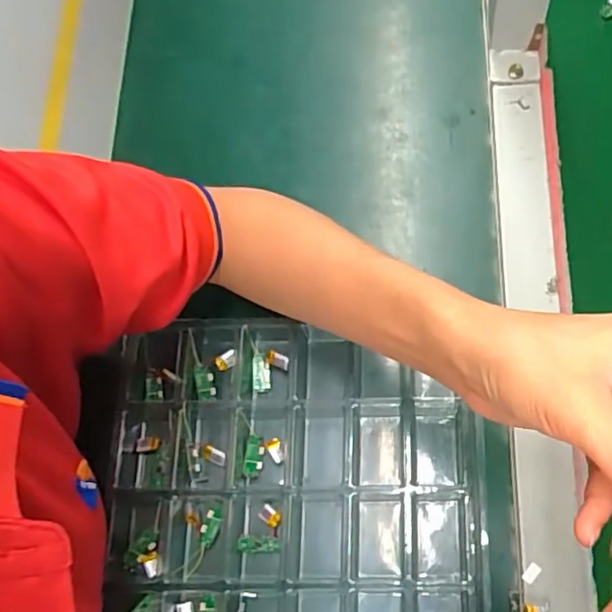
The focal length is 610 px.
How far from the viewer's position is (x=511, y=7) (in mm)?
476

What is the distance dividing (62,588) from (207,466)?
16.5cm

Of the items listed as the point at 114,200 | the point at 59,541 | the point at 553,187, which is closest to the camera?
the point at 59,541

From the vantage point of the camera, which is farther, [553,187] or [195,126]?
[195,126]

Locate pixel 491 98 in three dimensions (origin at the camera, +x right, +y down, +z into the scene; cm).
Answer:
(15.1, -16.5, 50.1)

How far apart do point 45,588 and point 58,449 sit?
84mm

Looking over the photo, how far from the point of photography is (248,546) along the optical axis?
1.238 ft

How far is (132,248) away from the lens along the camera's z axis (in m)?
0.34

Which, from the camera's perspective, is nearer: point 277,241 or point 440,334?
point 440,334

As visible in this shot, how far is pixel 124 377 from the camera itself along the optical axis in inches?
17.97

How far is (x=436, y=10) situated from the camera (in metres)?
0.54

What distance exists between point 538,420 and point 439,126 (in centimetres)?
32.7

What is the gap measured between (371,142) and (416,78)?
2.88 inches

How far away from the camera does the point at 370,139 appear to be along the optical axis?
1.611 feet

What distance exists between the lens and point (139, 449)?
16.63 inches

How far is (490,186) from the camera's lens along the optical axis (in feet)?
1.48

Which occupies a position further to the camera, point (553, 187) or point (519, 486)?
point (553, 187)

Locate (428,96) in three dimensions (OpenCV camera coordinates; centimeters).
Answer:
(10.0, -16.5, 50.4)

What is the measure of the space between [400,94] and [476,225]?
135 millimetres

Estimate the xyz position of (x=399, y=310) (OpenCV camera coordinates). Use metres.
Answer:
(0.044, 0.003, 0.282)

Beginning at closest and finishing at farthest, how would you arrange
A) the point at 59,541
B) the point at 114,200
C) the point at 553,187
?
1. the point at 59,541
2. the point at 114,200
3. the point at 553,187

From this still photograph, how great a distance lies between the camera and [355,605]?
0.36m

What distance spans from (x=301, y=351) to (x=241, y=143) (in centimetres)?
18.1
